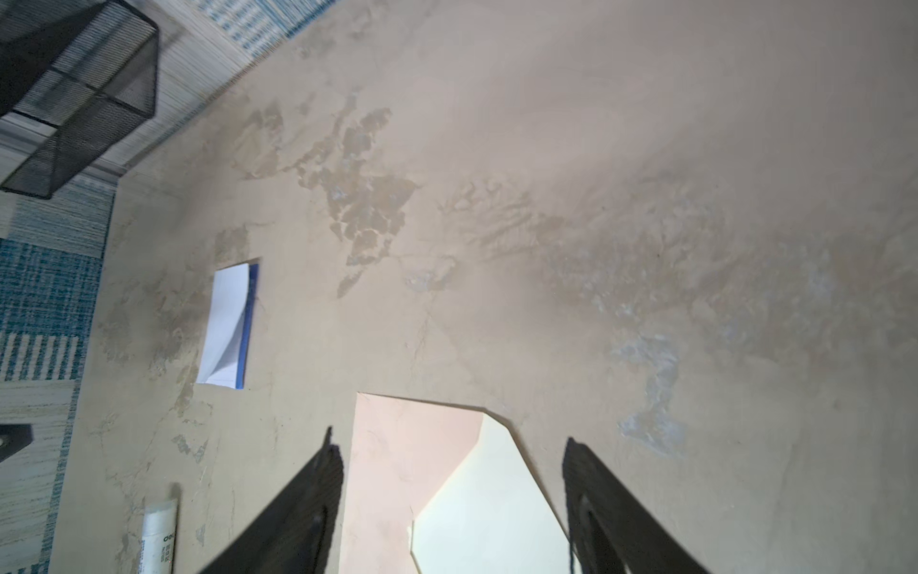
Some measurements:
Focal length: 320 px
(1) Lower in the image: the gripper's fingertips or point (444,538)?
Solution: point (444,538)
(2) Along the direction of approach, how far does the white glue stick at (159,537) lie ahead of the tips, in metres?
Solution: 0.121 m
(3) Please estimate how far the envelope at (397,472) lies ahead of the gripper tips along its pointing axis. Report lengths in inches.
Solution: 3.5 in
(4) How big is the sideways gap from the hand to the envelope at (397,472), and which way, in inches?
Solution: left 1.5 in
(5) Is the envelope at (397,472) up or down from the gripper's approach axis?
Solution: down
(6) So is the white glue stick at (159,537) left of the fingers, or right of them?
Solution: left
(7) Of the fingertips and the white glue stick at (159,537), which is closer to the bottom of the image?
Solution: the white glue stick at (159,537)
